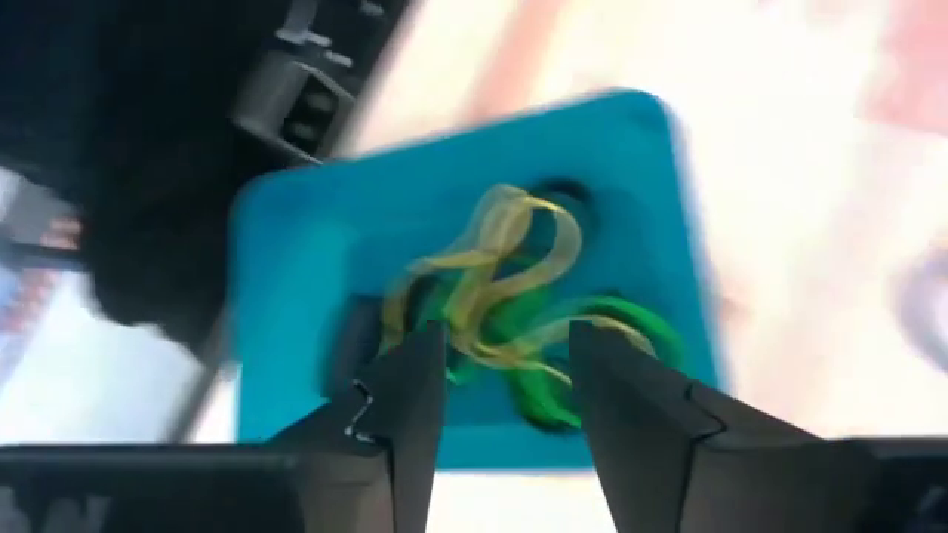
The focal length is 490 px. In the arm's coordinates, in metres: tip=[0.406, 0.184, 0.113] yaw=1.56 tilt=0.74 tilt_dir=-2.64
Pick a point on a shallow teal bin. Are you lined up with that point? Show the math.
Shallow teal bin: at (336, 221)
Going straight down, the gripper lands at: (601, 372)
Error right in the picture: about -0.125 m
Error up in the picture: about 0.077 m
Picture right, in the arm's axes = (cos(yaw), sin(yaw)) = (cos(1.56), sin(1.56)) = (0.011, 1.000)
Picture up, in the arm's axes = (-sin(yaw), cos(yaw)) = (-1.000, 0.011)
Move = error right * picture right + error up * picture up = -0.125 * (0.011, 1.000) + 0.077 * (-1.000, 0.011) = (-0.078, -0.124) m
Goal = tip + move = (0.406, 0.184) + (-0.078, -0.124) = (0.328, 0.060) m
Length of the move = sqrt((-0.078)^2 + (-0.124)^2) = 0.146 m
Lined up (within 0.02 m)? 0.146 >= 0.02, so no
